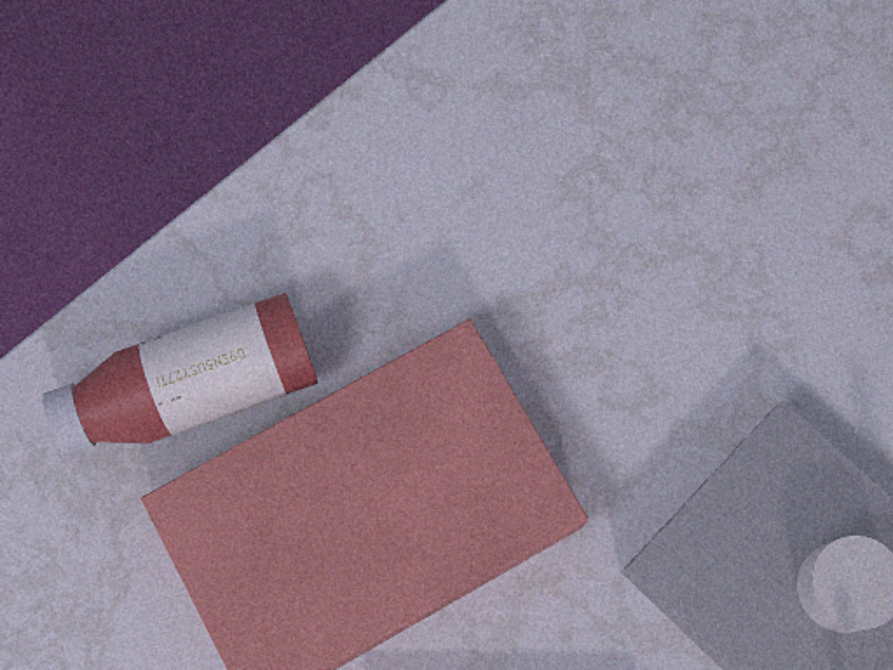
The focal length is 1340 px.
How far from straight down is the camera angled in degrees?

15

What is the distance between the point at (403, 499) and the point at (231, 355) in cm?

9.8

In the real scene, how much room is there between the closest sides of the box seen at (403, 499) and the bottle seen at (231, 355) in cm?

1.0

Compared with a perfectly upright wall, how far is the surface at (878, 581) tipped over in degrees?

90

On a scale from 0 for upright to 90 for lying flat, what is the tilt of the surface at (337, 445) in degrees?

90

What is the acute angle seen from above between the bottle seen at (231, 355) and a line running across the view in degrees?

20

